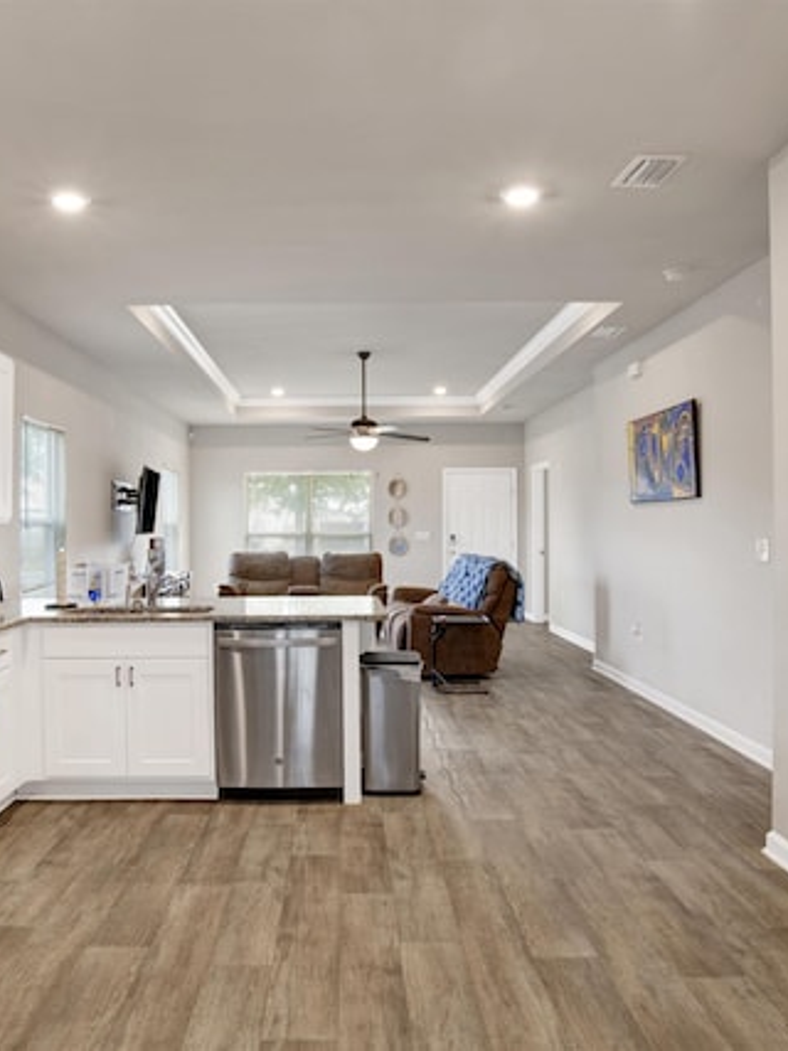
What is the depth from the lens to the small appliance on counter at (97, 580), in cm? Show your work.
Edge pixels: (65, 583), (130, 583)
True size across the line of sight ≈ 34.9 cm
Apparent size = 130 − 65 = 65 px
Focal length ≈ 830 px
Depth = focal length × true size ÷ apparent size = 830 × 34.9 ÷ 65 = 445.6 cm
